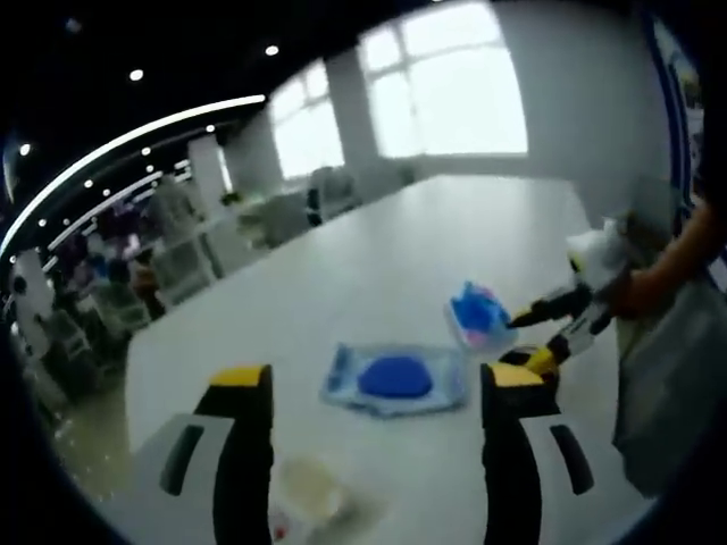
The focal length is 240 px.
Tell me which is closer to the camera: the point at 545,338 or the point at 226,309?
the point at 545,338

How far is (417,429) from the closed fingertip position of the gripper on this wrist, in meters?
0.220

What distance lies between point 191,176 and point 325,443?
578.2 centimetres

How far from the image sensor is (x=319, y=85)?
9.064 ft

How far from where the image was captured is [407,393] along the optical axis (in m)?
0.303

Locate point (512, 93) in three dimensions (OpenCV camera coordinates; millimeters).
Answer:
(1282, -1588, 1504)

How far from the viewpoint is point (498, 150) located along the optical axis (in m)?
1.902

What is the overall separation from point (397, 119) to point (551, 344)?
2.819m

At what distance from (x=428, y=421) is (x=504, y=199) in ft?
3.724

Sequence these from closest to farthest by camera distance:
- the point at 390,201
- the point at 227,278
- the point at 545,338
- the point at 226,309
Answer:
1. the point at 545,338
2. the point at 226,309
3. the point at 227,278
4. the point at 390,201

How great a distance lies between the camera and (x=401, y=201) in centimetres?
131.5

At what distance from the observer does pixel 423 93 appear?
204.1 centimetres

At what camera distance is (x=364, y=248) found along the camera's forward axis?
0.820m

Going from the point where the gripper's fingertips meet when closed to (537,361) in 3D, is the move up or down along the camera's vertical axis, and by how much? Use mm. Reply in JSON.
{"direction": "down", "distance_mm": 53}

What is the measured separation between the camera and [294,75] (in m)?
2.877

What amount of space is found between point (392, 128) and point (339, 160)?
1061 mm

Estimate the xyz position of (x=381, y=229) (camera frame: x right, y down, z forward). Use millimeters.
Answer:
(32, -147, 954)

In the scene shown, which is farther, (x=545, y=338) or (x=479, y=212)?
(x=479, y=212)

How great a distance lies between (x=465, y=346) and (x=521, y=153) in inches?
87.14

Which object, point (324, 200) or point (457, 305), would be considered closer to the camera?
point (457, 305)

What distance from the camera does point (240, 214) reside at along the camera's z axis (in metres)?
2.782

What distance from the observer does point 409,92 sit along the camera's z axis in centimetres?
211.8

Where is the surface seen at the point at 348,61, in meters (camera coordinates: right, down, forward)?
(-0.318, -2.625, 2.253)

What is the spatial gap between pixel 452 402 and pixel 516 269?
0.396 meters

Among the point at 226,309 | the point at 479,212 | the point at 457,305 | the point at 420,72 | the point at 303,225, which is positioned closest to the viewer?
the point at 457,305

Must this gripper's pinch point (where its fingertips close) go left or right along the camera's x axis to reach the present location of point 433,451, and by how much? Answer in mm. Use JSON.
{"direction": "right", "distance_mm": 77}

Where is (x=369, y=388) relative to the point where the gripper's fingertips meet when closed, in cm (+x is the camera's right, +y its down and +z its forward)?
(-0.2, 12.8, 19.7)
